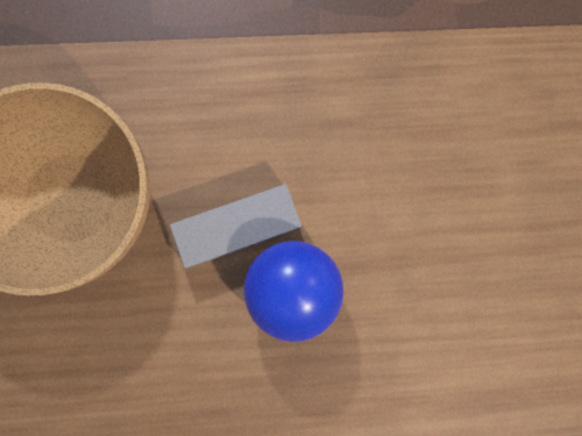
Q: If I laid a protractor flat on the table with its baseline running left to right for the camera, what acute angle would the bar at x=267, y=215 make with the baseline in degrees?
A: 20
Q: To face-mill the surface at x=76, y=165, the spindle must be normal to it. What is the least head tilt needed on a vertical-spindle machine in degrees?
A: 0
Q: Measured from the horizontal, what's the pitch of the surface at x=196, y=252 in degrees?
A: 0
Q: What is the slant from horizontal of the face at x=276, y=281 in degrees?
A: 25
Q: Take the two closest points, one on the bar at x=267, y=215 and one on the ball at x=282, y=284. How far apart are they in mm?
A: 6
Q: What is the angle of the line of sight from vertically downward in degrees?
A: 5
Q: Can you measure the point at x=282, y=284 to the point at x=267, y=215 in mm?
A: 53
